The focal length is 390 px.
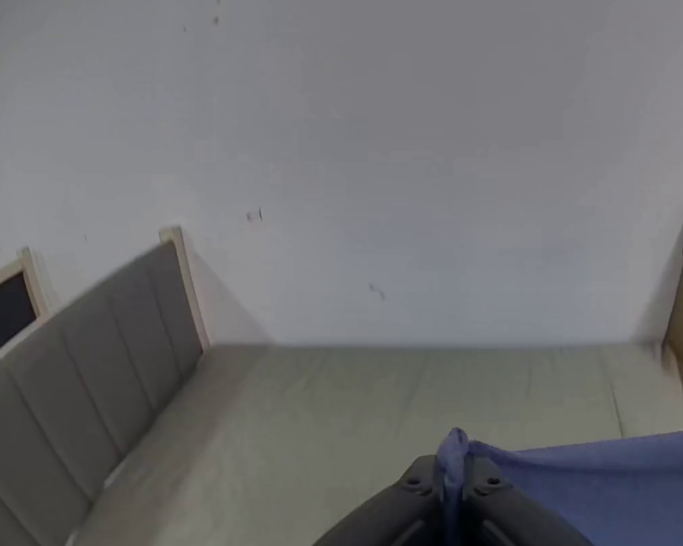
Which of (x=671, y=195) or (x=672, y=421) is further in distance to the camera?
(x=671, y=195)

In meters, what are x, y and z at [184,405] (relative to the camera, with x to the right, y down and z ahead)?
(-0.435, 0.336, 0.958)

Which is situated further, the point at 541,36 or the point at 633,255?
the point at 633,255

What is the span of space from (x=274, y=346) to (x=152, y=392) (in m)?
0.41

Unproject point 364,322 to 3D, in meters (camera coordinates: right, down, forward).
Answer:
(0.066, 0.142, 1.120)

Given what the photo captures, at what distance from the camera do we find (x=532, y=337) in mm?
1018

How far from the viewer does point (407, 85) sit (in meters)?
0.86

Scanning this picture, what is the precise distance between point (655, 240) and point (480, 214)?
527 mm

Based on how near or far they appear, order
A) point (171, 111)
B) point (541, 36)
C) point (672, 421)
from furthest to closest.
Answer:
1. point (171, 111)
2. point (541, 36)
3. point (672, 421)

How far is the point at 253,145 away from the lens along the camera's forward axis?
1.00 meters

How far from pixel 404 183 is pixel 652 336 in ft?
3.00

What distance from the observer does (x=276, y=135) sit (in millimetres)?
981

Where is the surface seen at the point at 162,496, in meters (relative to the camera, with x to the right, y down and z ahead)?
(-0.402, 0.440, 0.675)

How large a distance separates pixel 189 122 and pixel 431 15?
2.295ft

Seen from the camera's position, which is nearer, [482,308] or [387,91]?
[387,91]

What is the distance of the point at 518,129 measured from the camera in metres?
0.83

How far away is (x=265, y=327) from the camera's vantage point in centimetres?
120.6

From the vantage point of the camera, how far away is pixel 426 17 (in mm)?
786

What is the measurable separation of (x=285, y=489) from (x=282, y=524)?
83 mm

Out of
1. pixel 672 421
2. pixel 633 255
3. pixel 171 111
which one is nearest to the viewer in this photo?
pixel 672 421

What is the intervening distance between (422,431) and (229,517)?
0.44m

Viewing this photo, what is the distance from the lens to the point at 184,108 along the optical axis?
3.304 ft

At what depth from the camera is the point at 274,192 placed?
1.04 meters
